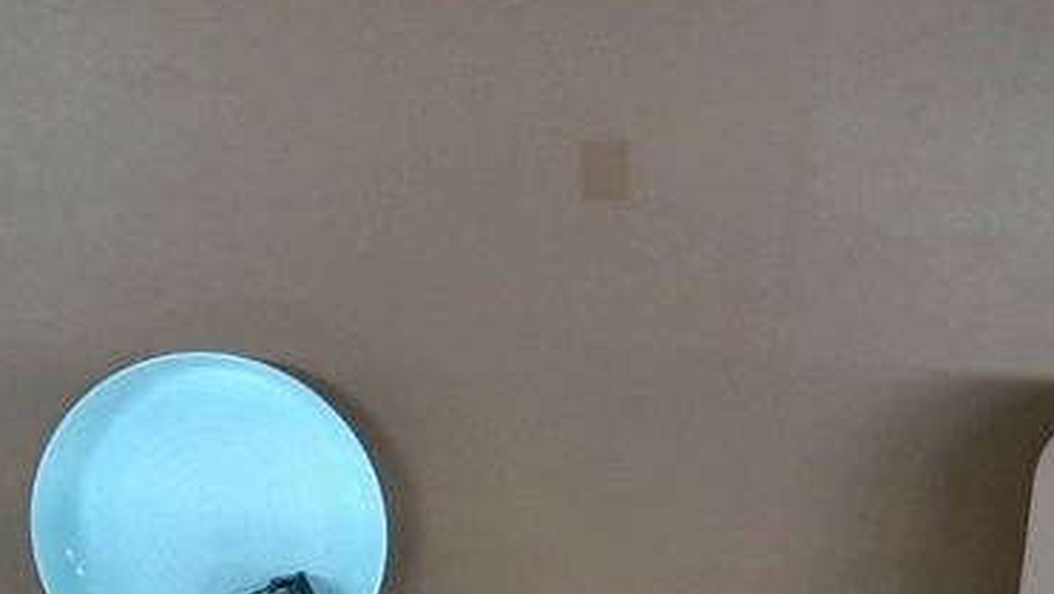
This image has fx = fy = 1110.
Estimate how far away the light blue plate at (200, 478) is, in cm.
58.0
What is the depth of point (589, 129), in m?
0.55
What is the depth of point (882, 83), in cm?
54.1
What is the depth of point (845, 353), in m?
0.56
